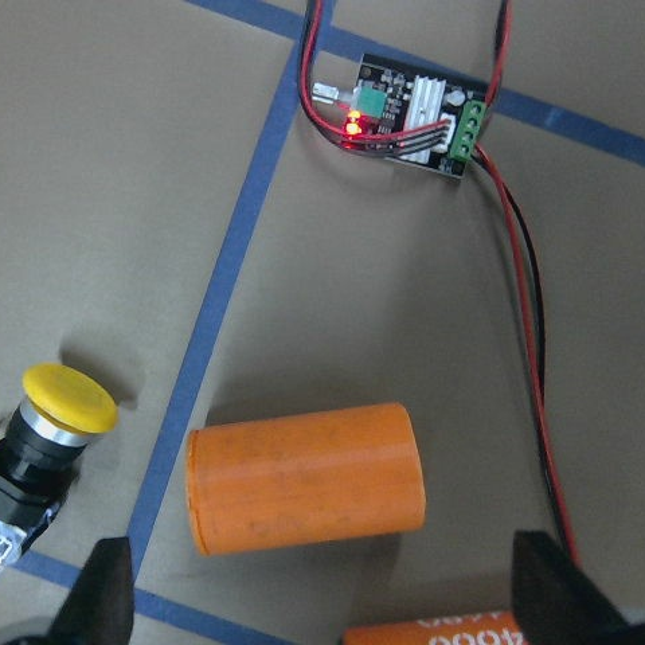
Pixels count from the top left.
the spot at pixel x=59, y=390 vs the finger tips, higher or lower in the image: Higher
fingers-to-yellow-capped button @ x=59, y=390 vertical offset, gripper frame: 26 millimetres up
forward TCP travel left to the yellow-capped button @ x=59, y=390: 69 millimetres
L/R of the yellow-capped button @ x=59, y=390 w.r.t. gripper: Left
